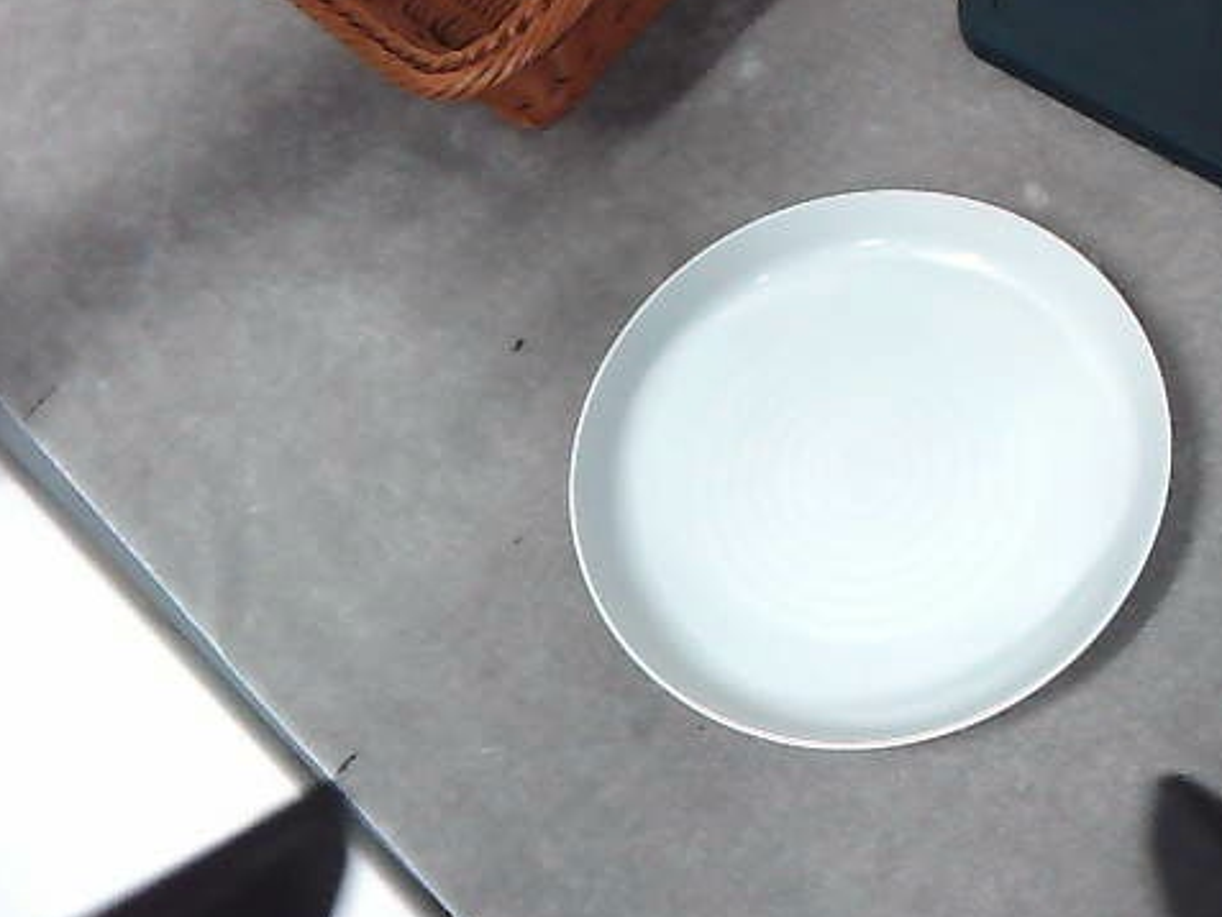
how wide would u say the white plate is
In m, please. 0.184 m.
